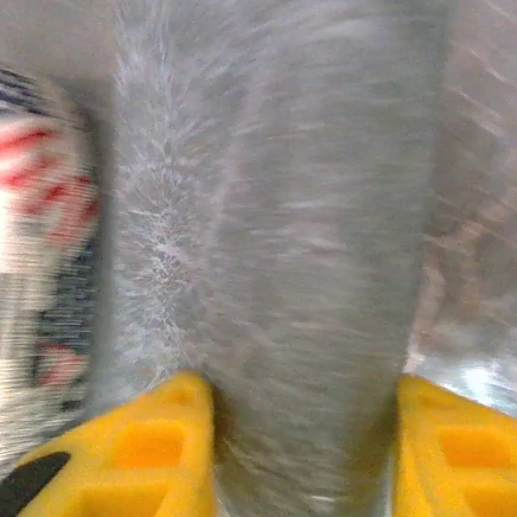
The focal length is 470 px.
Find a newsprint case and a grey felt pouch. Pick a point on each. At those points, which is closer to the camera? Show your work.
Newsprint case: pixel (0, 244), depth ≈ 10.8 cm
Grey felt pouch: pixel (285, 221), depth ≈ 8.7 cm
Compare the depths: 8.7 < 10.8
Closer: grey felt pouch
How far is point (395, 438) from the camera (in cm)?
7.9
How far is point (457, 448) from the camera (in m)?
0.071
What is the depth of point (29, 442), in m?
0.129
